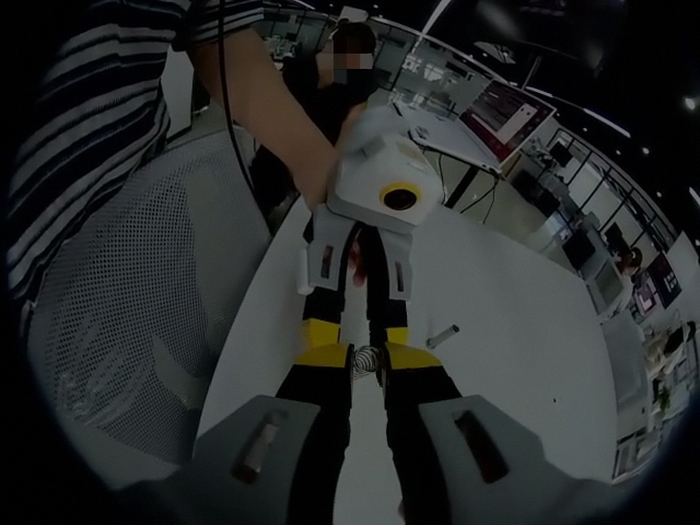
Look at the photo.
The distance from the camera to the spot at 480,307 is 397 mm.
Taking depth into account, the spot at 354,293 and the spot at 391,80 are 5494 mm apart.
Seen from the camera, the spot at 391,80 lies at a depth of 4168 mm.
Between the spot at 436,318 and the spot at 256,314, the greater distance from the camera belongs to the spot at 436,318.
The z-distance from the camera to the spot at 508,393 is 278 mm.
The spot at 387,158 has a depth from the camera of 133 mm.
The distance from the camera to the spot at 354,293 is 324 mm.
